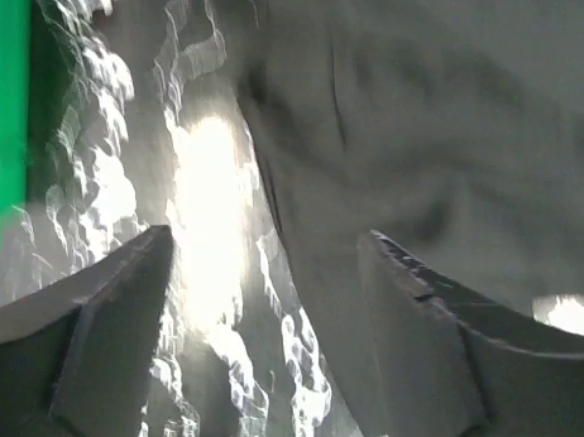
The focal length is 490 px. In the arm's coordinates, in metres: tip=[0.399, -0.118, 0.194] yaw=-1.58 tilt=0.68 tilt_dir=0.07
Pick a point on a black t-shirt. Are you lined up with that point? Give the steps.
Black t-shirt: pixel (453, 96)
Going straight down, the gripper lands at: (284, 154)
Offset right in the image ≈ 0.106 m
Offset up in the image ≈ 0.040 m
Image right, in the arm's axes = (cos(yaw), sin(yaw)) = (cos(-1.58), sin(-1.58)) = (-0.009, -1.000)
Image up, in the arm's axes = (-sin(yaw), cos(yaw)) = (1.000, -0.009)
Move = offset right × image right + offset up × image up = 0.106 × (-0.009, -1.000) + 0.040 × (1.000, -0.009) = (0.039, -0.106) m
Goal = tip + move = (0.399, -0.118) + (0.039, -0.106) = (0.438, -0.224) m
Distance to move = √(0.039² + (-0.106)²) = 0.113 m
Lined up (within 0.02 m)? 0.113 ≥ 0.02, so no
